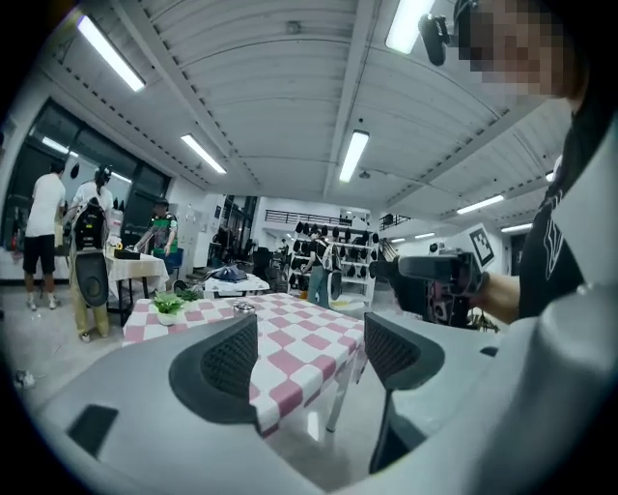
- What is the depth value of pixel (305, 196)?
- 4026mm
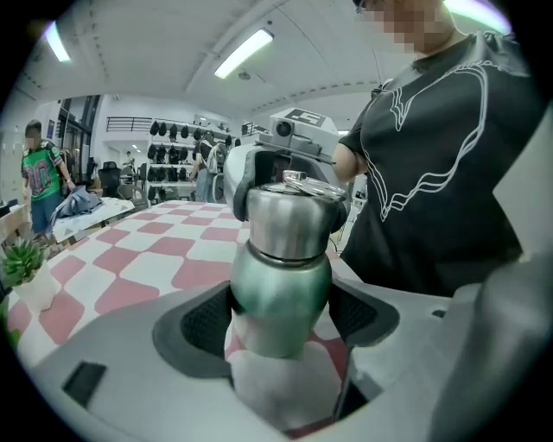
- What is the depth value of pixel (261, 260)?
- 75mm
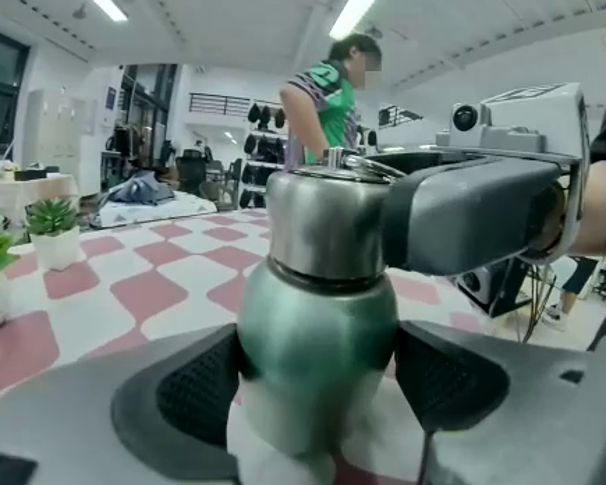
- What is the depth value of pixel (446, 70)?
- 1994mm
